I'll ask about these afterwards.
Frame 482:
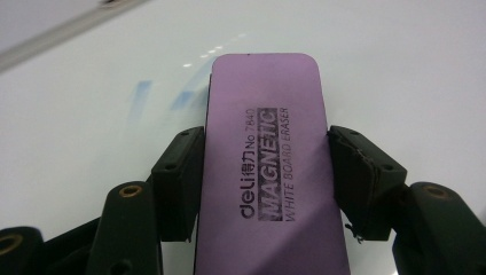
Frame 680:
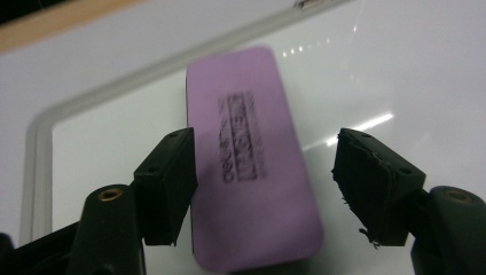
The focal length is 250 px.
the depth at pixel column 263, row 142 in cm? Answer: 9.5 cm
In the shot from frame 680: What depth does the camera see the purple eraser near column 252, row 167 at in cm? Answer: 9.1 cm
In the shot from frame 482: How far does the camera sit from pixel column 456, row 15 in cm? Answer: 17.3 cm
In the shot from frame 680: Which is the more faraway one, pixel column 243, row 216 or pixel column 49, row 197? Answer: pixel column 49, row 197
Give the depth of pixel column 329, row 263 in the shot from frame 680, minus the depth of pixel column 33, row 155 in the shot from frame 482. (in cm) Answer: -2.2 cm
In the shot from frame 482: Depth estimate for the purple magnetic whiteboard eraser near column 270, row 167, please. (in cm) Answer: 8.7 cm
